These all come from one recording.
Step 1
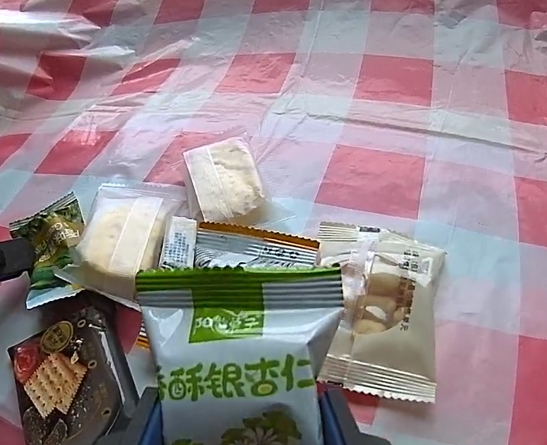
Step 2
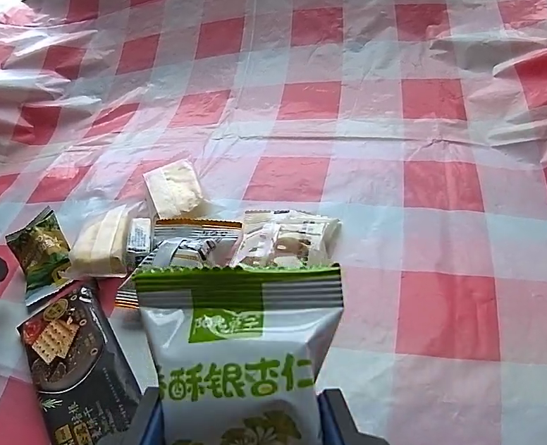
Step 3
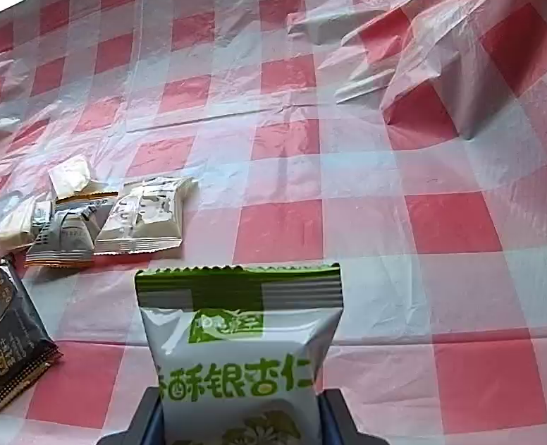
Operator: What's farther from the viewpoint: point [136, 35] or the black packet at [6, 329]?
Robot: point [136, 35]
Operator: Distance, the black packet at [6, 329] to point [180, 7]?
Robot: 44.9 cm
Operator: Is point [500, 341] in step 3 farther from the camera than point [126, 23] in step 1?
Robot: no
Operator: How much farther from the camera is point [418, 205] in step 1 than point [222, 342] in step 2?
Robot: 11.8 cm
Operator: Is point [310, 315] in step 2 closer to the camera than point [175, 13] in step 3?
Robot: yes
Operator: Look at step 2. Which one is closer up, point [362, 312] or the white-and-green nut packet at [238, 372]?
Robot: the white-and-green nut packet at [238, 372]
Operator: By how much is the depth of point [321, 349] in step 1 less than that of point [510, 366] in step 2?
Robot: 7.6 cm
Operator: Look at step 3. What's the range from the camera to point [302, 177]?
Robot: 31.7 cm
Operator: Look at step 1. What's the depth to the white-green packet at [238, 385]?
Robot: 10.2 cm
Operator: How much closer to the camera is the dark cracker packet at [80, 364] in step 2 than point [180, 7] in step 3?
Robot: 30.3 cm
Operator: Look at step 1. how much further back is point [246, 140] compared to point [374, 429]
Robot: 13.7 cm
